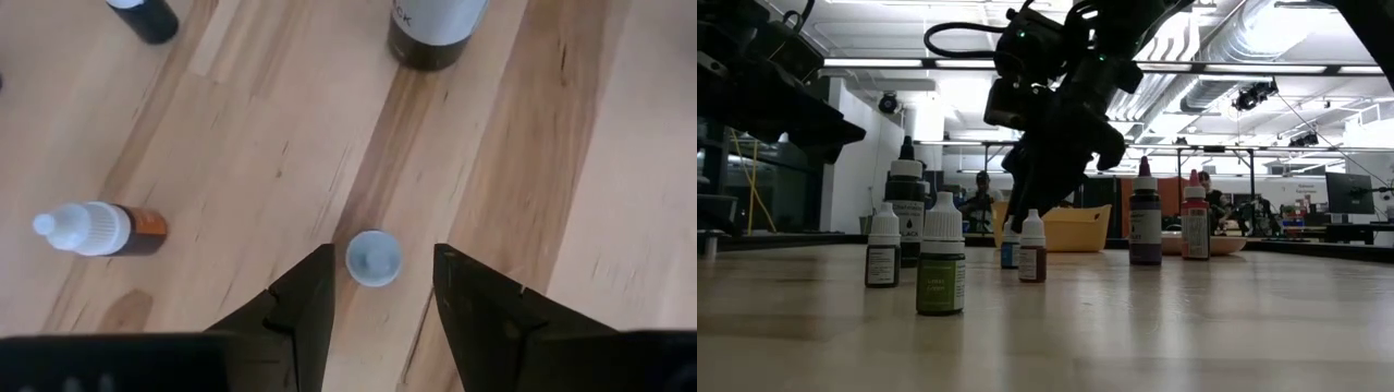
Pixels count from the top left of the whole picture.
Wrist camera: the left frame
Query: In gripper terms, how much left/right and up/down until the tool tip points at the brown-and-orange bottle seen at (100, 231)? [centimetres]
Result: 9.1 centimeters to the left, 0.6 centimeters up.
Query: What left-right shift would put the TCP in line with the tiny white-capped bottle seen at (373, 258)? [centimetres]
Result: 0.5 centimeters to the left.
